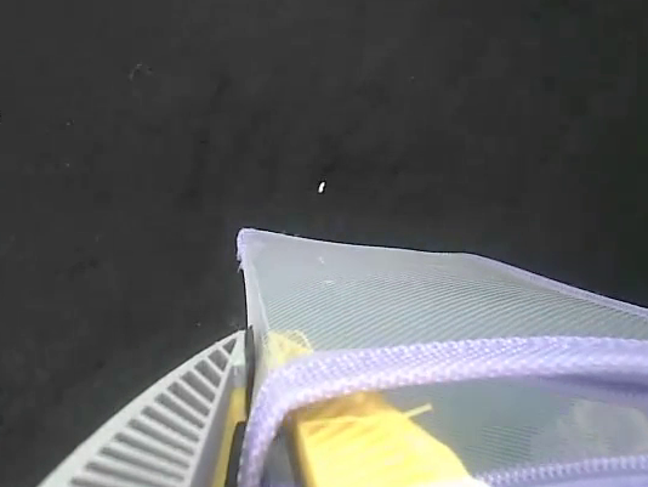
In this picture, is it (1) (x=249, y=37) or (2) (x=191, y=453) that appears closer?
(2) (x=191, y=453)

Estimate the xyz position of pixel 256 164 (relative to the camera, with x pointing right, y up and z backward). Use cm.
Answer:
(-3.6, 4.3, -29.7)

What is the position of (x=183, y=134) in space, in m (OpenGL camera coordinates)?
(-0.076, 0.059, -0.296)

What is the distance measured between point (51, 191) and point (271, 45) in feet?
0.463

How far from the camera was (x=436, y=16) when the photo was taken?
304 mm

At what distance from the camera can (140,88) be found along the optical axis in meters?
0.296

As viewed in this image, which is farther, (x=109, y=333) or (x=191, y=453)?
(x=109, y=333)

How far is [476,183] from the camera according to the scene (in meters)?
0.300

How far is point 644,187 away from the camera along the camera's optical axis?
0.304 metres

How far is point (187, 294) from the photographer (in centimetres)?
29.2

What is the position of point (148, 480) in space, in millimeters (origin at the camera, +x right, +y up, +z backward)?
(-27, -36, -83)

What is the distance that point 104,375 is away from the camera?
0.288 metres

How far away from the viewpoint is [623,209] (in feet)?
0.994

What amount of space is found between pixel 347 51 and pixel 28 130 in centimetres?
17.7

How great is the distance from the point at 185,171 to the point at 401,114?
121 mm

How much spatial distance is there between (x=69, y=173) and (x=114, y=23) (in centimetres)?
8.4

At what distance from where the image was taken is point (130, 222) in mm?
293

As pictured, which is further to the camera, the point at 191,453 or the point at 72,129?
the point at 72,129

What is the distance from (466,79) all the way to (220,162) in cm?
14.1

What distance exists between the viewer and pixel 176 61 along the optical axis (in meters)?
0.298
